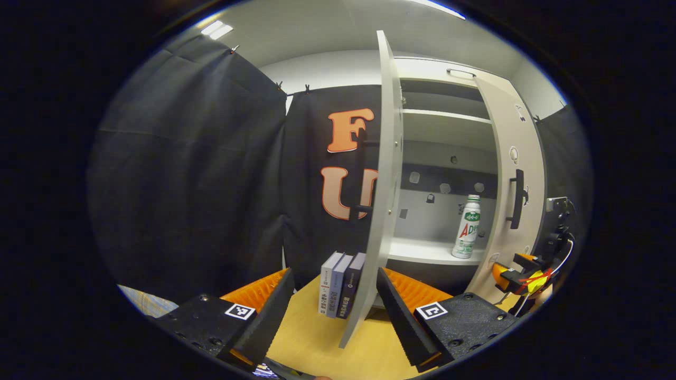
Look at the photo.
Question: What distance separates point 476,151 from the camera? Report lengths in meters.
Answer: 0.550 m.

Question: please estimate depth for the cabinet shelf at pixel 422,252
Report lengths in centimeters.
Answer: 41.8 cm.

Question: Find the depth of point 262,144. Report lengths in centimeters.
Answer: 82.1 cm.

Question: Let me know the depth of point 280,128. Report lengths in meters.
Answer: 0.958 m.

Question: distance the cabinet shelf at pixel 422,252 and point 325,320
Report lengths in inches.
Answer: 18.0 in.

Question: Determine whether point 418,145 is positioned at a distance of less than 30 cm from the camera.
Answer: No.

